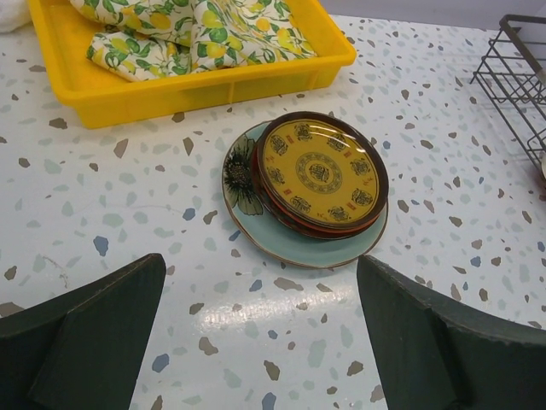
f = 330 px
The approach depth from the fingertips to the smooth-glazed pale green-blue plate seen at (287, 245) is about 119 millimeters.
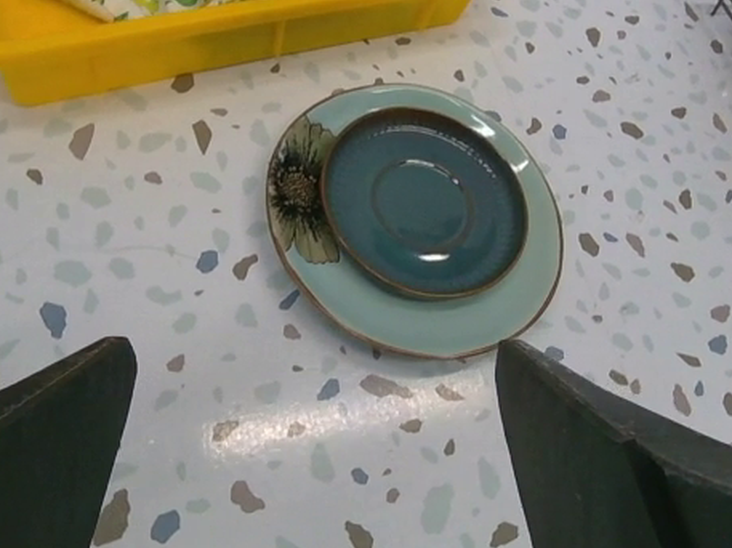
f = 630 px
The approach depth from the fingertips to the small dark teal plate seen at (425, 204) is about 214 millimeters.
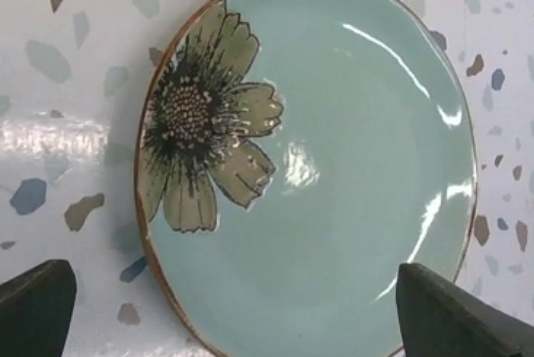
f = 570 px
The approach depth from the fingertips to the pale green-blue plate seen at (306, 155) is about 122 millimeters.
